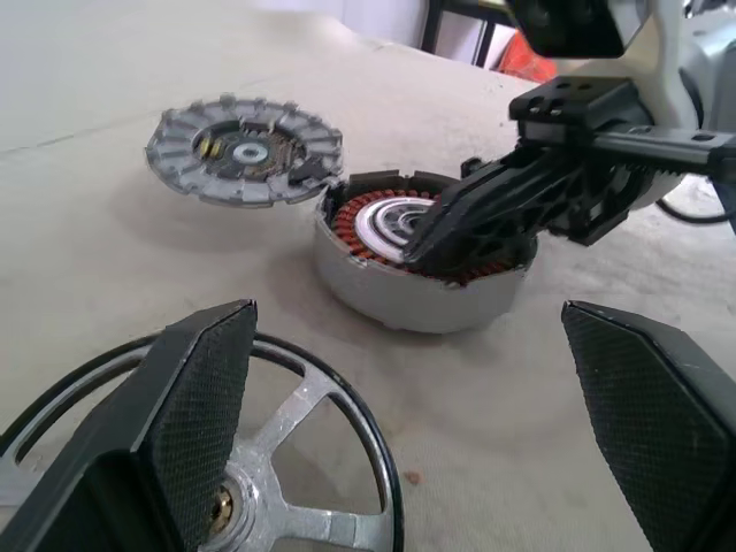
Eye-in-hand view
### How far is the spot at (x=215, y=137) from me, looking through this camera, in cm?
20.6 cm.

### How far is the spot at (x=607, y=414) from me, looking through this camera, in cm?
8.3 cm.

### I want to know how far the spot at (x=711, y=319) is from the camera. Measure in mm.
195 mm.

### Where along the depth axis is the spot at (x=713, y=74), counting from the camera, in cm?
17.2 cm.

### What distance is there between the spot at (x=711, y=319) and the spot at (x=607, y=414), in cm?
15.4 cm.

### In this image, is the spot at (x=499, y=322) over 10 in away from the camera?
No.

